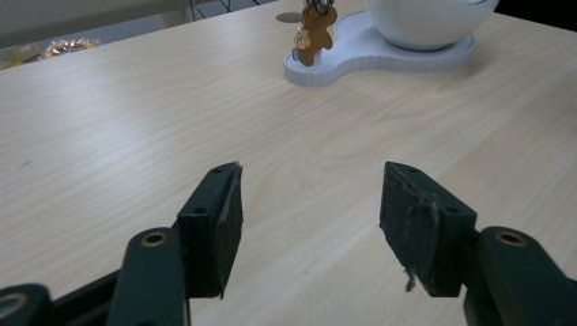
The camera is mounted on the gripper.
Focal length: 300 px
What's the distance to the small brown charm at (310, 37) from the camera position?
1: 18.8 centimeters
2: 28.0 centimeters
2
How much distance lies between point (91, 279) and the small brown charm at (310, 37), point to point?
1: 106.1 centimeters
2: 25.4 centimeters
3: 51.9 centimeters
2
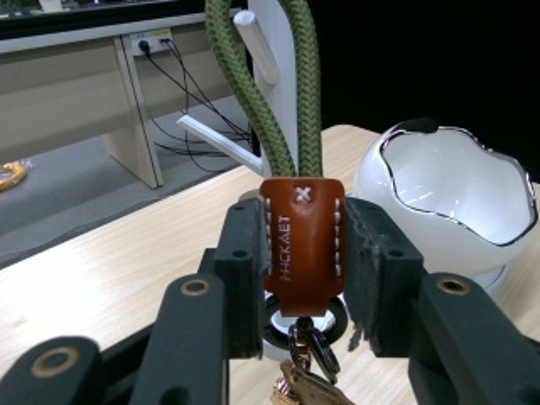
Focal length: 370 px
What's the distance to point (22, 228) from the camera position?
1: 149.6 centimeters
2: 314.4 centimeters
1
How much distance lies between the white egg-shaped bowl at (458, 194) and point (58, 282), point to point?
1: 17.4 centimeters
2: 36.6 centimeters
2
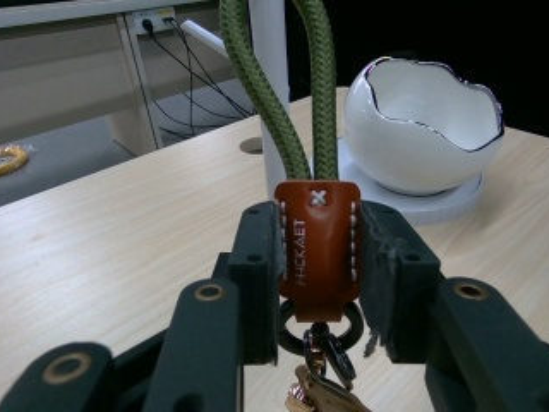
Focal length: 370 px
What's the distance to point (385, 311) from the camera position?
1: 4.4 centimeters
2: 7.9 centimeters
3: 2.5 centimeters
2
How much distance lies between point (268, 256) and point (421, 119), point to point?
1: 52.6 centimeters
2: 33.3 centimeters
2
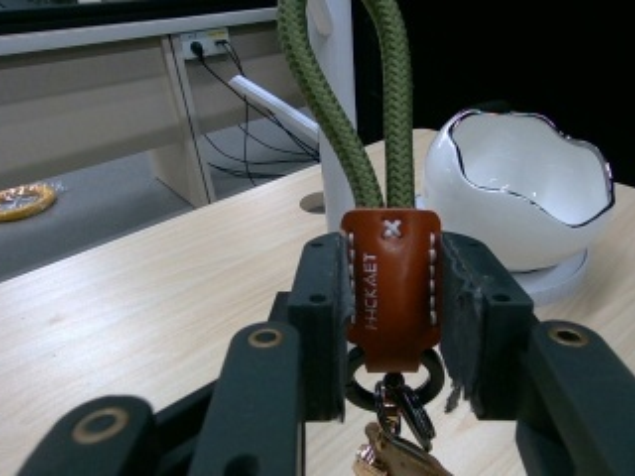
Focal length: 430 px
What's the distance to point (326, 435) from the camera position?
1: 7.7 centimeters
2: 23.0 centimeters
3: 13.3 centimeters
2
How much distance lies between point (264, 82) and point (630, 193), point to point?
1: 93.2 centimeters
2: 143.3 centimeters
2
